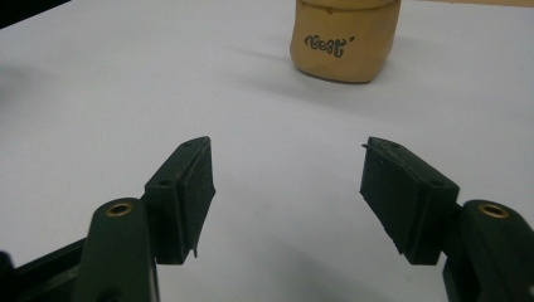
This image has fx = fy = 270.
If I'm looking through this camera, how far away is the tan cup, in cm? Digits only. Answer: 19.2
